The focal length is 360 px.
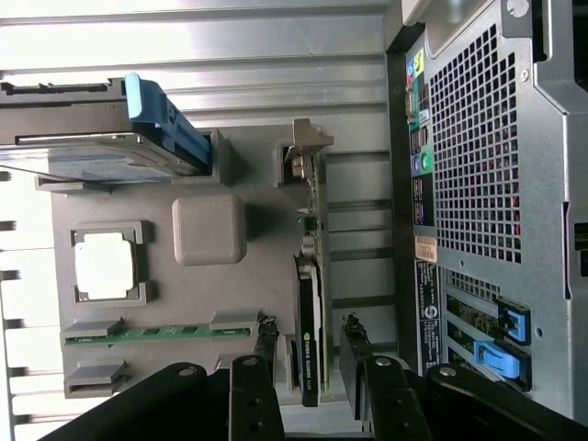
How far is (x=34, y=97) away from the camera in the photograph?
0.442 feet

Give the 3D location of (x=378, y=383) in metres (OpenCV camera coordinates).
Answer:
(0.022, 0.041, 0.093)

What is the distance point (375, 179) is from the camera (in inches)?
11.57

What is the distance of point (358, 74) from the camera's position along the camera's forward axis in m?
0.291

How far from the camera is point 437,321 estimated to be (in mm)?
281

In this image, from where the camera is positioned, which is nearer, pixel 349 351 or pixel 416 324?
pixel 349 351

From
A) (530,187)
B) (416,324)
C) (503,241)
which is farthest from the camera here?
(416,324)

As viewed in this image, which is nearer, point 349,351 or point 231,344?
point 349,351

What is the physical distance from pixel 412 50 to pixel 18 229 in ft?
1.105

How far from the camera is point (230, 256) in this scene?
0.491ft

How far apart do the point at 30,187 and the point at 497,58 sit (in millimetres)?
334

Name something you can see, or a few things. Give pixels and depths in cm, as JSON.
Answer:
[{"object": "gpu", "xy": [310, 311], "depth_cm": 21.5}]

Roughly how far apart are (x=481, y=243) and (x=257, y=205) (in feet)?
0.537

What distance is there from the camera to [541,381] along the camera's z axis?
0.477 ft

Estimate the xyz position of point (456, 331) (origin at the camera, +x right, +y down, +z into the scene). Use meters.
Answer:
(0.115, 0.075, 0.254)

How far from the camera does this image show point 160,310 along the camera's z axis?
28.7 cm

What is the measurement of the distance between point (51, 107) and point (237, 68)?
180 millimetres

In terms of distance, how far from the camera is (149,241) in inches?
11.19
